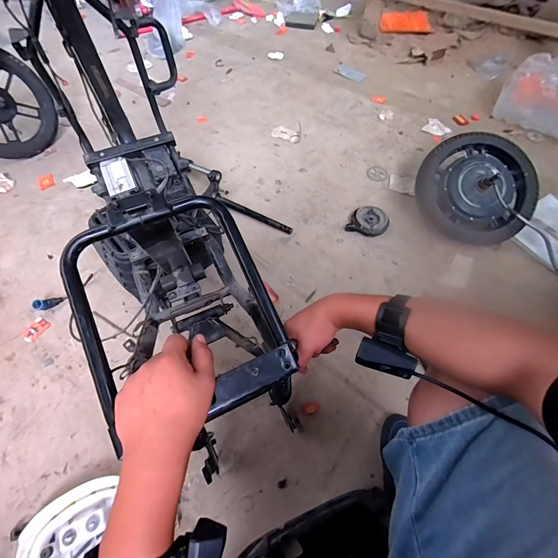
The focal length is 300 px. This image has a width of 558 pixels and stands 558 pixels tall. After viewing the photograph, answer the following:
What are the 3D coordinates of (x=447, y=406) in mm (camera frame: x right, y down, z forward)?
(217, 164, 380)

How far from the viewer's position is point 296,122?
144.7 centimetres

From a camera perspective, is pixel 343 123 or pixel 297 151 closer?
pixel 297 151

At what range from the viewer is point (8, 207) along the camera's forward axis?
1.175m

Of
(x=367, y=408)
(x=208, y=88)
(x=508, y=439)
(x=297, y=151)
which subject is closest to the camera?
(x=508, y=439)

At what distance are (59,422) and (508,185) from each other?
1.603 metres

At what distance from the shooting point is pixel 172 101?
1594mm

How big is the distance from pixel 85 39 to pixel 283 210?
707 mm

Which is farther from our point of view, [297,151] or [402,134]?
[402,134]

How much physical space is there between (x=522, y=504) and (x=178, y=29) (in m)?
2.684

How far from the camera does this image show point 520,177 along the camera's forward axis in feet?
3.665

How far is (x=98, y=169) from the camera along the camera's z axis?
78.5 cm

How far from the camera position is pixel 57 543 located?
0.624 metres

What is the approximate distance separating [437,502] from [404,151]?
1406 millimetres

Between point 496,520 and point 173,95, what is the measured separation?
200.1 centimetres

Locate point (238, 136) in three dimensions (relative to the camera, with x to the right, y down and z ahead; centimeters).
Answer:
(-19.3, -68.4, 141.4)

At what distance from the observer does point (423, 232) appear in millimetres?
1074

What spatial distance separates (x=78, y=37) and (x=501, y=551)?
1.083 m

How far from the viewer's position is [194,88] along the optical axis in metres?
1.675

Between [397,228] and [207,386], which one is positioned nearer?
[207,386]

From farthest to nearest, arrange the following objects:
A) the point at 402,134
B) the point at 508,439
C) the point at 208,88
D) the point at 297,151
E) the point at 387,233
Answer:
the point at 208,88, the point at 402,134, the point at 297,151, the point at 387,233, the point at 508,439

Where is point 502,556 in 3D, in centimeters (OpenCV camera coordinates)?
(24.7, 30.6, 32.7)

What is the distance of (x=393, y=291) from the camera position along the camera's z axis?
3.237ft
